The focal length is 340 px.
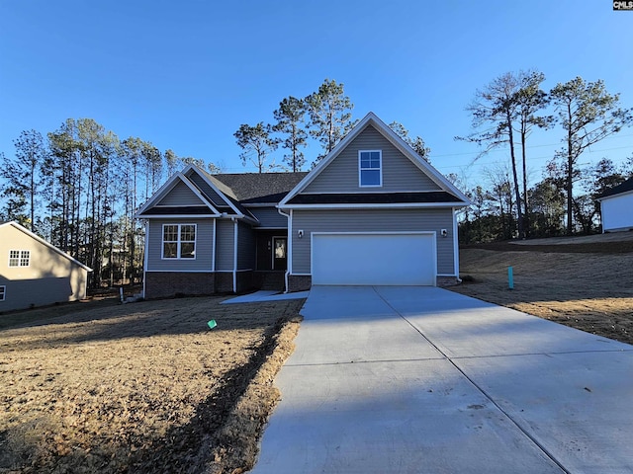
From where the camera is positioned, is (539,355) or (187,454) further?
(539,355)

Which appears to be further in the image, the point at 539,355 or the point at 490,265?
the point at 490,265

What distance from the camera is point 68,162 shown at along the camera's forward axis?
2856 centimetres

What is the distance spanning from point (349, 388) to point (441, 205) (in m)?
10.3

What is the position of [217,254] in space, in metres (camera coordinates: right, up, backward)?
(-4.46, -0.78, -15.37)

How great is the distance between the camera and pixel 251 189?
763 inches

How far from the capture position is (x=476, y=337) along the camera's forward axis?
205 inches

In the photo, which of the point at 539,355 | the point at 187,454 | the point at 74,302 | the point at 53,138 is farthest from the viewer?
the point at 53,138

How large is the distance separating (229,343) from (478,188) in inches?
1617

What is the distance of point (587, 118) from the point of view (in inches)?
1208

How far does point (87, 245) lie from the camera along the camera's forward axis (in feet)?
100

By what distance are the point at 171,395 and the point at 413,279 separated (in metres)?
10.5

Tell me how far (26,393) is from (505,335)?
617 centimetres

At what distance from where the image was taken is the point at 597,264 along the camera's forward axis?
615 inches

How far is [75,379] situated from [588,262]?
20202 mm

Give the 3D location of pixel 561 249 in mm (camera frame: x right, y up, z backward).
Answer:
(14938, -754, -20906)

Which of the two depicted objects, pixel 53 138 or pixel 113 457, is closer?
pixel 113 457

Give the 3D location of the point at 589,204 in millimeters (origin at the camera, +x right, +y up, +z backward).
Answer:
(26816, 3152, -33594)

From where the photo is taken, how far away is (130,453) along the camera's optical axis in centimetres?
248

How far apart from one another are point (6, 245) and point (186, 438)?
25.5m

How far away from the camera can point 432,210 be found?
12.8 meters

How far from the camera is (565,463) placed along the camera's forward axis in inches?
86.7

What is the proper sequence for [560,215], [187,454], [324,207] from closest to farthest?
[187,454] < [324,207] < [560,215]
